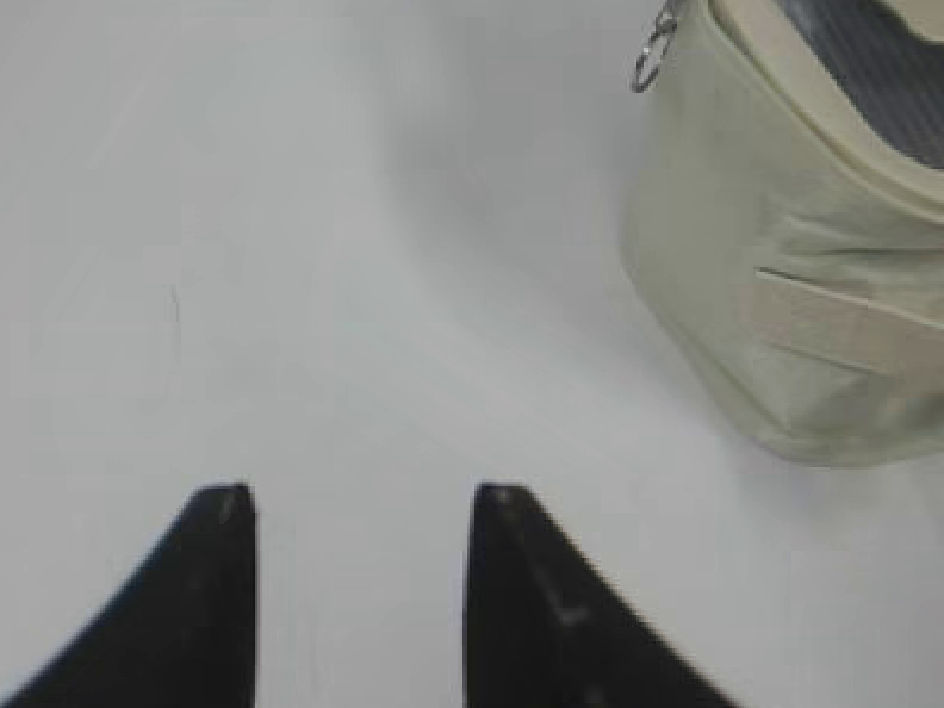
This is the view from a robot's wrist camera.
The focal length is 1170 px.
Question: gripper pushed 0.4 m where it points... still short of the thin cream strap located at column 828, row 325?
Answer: No

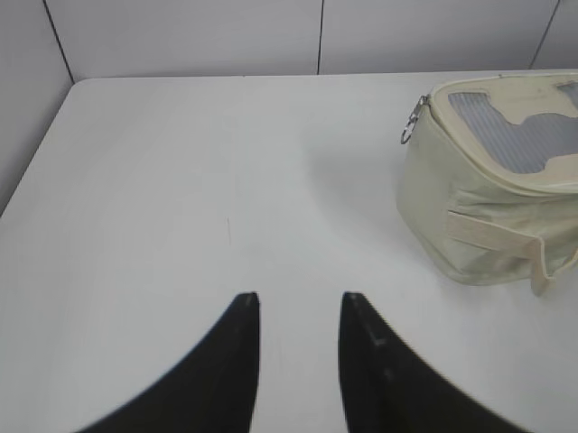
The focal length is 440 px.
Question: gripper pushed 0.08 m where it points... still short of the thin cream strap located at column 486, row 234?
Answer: Yes

